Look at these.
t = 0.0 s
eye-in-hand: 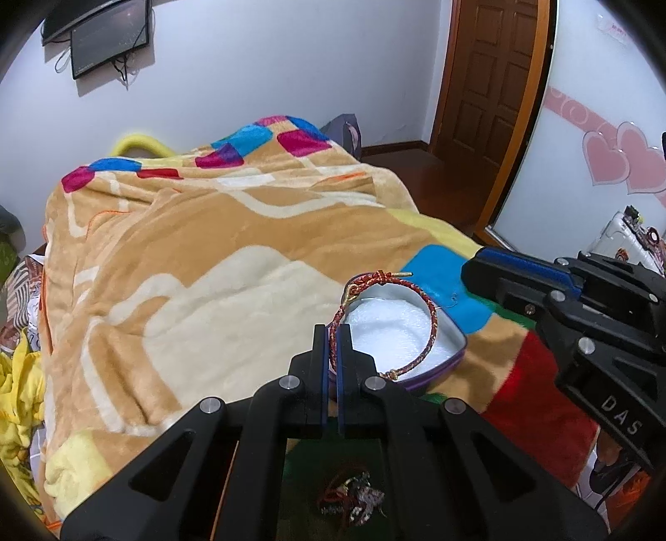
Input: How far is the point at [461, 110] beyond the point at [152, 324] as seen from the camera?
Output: Depth-wise, the point at [461, 110] exceeds the point at [152, 324] by 126.8 centimeters.
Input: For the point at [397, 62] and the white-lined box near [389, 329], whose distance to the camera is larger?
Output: Of the point at [397, 62] and the white-lined box near [389, 329], the more remote from the camera is the point at [397, 62].
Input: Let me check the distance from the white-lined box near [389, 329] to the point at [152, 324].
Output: Between the white-lined box near [389, 329] and the point at [152, 324], the distance is 20.3 centimeters.
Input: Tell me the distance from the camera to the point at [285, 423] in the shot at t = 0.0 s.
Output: Along the camera's viewing axis, the point at [285, 423] in the shot at t = 0.0 s is 6.6 centimeters out.
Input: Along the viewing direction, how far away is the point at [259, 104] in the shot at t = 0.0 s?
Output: The camera is separated from the point at [259, 104] in the shot at t = 0.0 s by 110.2 centimeters.
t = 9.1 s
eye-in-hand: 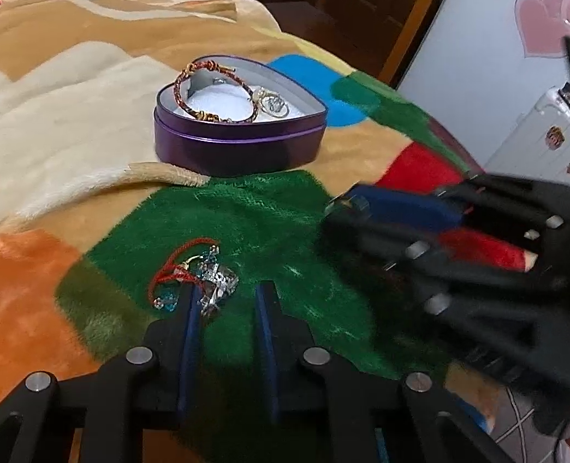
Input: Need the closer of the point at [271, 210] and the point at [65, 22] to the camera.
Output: Between the point at [271, 210] and the point at [65, 22], the lens is nearest to the point at [271, 210].
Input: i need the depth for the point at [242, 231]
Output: The range from the camera to the point at [242, 231] is 16.7 centimeters.
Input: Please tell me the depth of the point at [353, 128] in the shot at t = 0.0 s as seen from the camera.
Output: The distance from the camera to the point at [353, 128] in the shot at t = 0.0 s is 124.4 centimeters.
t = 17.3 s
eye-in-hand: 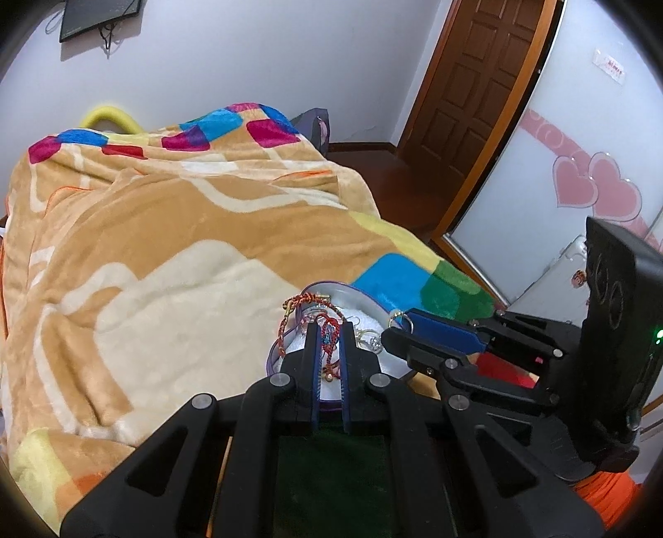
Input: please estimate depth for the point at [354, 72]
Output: In this image, the depth of the point at [354, 72] is roughly 128.0 centimeters.
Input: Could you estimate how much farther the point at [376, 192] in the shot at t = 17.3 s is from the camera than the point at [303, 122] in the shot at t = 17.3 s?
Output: The point at [376, 192] in the shot at t = 17.3 s is more remote from the camera than the point at [303, 122] in the shot at t = 17.3 s by 31.3 centimeters.
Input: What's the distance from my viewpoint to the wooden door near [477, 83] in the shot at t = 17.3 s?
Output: The wooden door near [477, 83] in the shot at t = 17.3 s has a depth from the camera of 116.5 centimeters.
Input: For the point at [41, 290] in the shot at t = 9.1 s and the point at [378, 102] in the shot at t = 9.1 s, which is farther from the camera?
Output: Between the point at [41, 290] in the shot at t = 9.1 s and the point at [378, 102] in the shot at t = 9.1 s, the more distant from the lens is the point at [378, 102] in the shot at t = 9.1 s.
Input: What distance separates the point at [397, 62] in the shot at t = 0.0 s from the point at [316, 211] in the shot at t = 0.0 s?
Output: The direct distance between the point at [397, 62] in the shot at t = 0.0 s and the point at [316, 211] in the shot at t = 0.0 s works out to 170.5 centimeters.
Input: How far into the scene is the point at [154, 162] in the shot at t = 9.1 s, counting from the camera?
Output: Seen from the camera, the point at [154, 162] in the shot at t = 9.1 s lies at a depth of 16.6 centimeters.
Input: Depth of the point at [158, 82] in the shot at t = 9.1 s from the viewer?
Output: The z-distance from the camera to the point at [158, 82] in the shot at t = 9.1 s is 22.4 centimeters.
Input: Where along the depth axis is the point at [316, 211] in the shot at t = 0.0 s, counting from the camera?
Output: Seen from the camera, the point at [316, 211] in the shot at t = 0.0 s lies at a depth of 30.0 centimeters.
